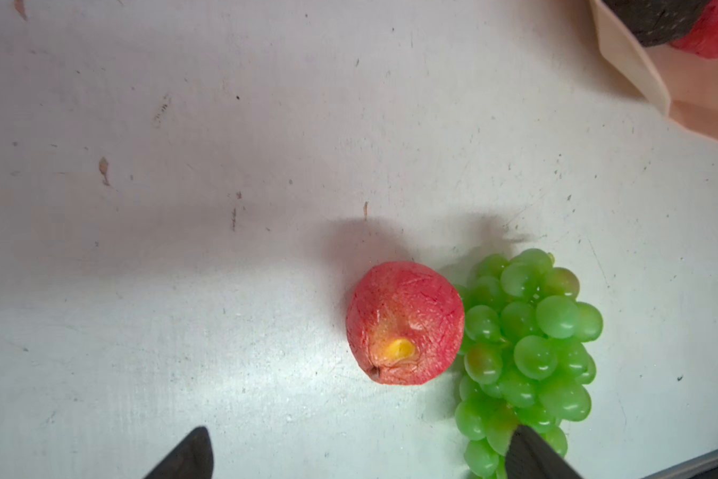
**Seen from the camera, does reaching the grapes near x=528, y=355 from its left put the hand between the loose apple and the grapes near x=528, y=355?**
yes

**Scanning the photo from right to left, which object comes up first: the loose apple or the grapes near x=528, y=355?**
the grapes

